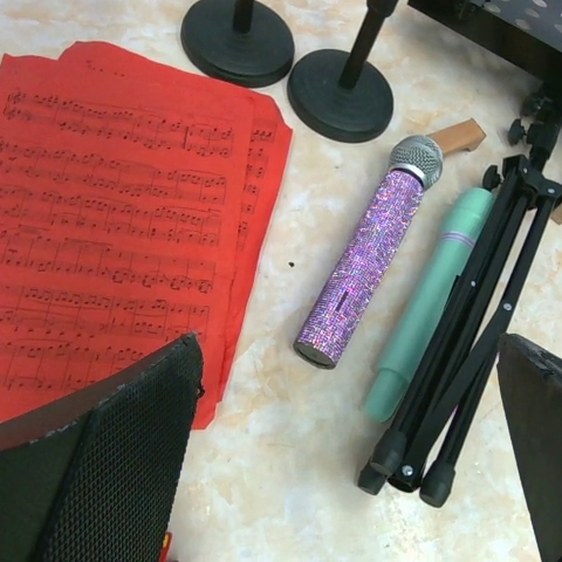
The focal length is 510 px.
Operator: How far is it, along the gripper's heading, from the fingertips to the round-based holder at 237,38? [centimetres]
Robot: 40.6 centimetres along the approach axis.
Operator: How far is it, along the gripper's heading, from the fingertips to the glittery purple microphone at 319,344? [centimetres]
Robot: 11.9 centimetres along the approach axis.
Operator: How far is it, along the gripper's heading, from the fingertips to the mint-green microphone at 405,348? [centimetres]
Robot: 13.1 centimetres along the approach axis.
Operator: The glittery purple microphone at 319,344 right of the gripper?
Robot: No.
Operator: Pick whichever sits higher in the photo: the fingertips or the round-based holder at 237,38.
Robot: The round-based holder at 237,38 is higher in the photo.
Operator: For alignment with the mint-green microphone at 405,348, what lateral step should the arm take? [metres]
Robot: 0.043 metres to the right to line up with the mint-green microphone at 405,348.
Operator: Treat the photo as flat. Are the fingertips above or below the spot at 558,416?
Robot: In the photo, the fingertips are above the spot at 558,416.
